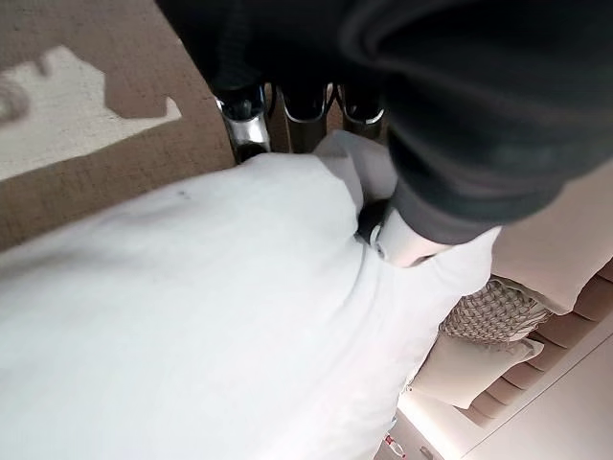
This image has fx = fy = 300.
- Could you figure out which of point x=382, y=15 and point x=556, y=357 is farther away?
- point x=556, y=357
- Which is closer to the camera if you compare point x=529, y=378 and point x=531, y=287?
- point x=531, y=287
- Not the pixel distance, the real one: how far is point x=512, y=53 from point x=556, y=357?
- 1309 millimeters
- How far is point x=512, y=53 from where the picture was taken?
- 108 millimeters
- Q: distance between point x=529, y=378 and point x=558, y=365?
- 121 millimeters
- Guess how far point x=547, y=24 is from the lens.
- 97 millimeters
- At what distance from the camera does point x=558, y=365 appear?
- 1060 millimeters
